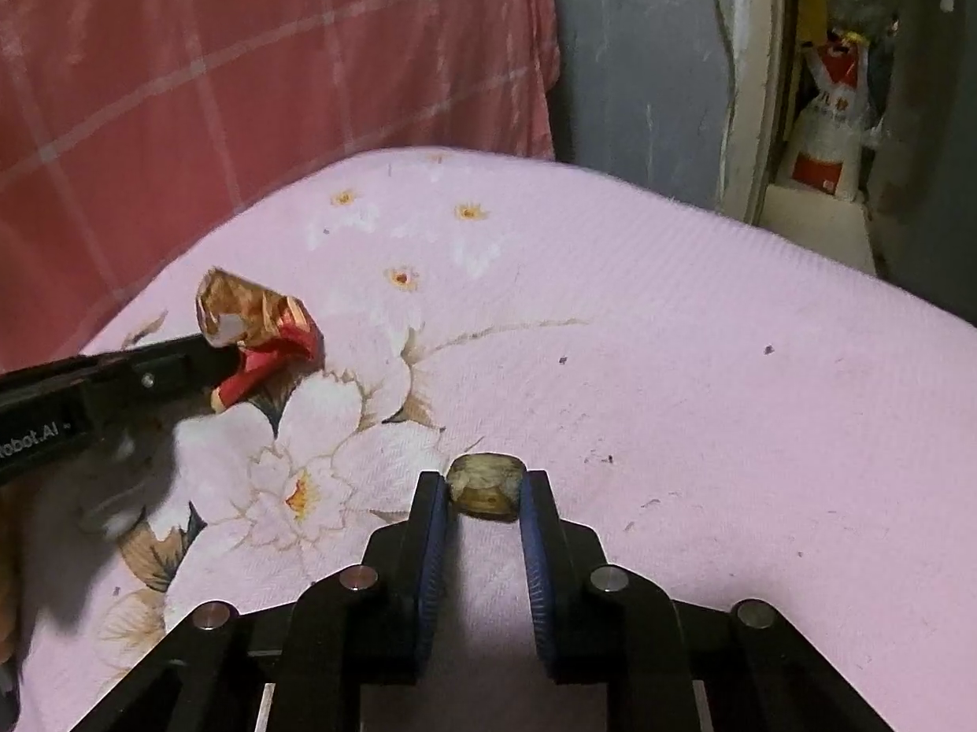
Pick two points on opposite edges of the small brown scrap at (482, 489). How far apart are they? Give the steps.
Physical span ≈ 1.8 cm
Edge pixels: (478, 518), (489, 453)
Span in the image = √((489 - 478)² + (518 - 453)²) = 66 px
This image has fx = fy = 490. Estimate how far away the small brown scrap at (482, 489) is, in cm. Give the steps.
Distance = focal length × physical span / span in the image = 490 × 1.8 / 66 = 13.4 cm
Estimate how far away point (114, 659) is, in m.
0.086
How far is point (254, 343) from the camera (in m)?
0.144
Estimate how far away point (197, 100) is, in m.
0.221
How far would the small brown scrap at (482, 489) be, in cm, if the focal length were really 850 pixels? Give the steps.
Distance = focal length × physical span / span in the image = 850 × 1.8 / 66 = 23.2 cm
